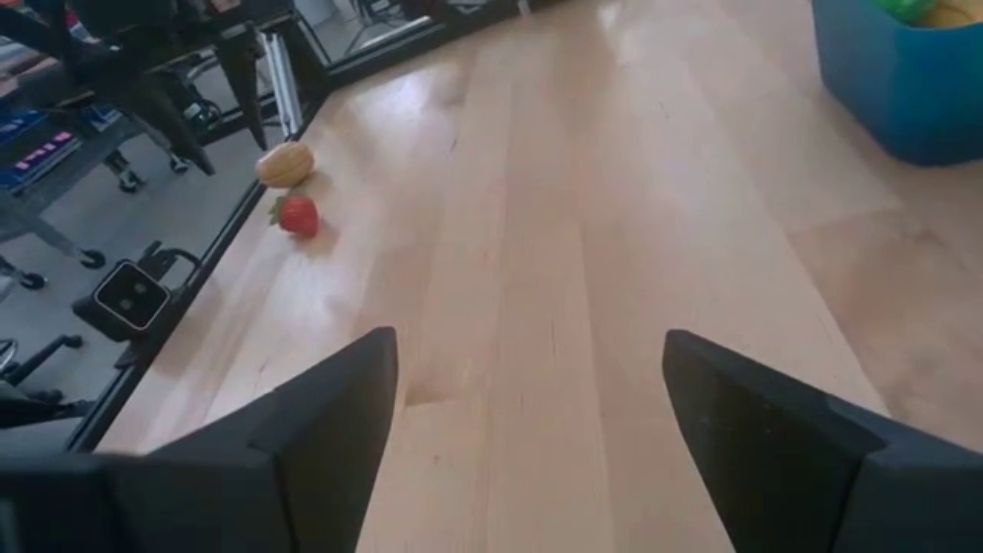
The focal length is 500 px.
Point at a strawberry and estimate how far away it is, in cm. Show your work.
Location: (295, 209)
Edges: (272, 216), (318, 216)
Apparent size = 318 - 272 = 46 px
Real size ≈ 3.8 cm
Depth = focal length * real size / apparent size = 500 * 3.8 / 46 = 41.3 cm
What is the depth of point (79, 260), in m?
2.858
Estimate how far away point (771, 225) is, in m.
0.239
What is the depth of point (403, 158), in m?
0.453
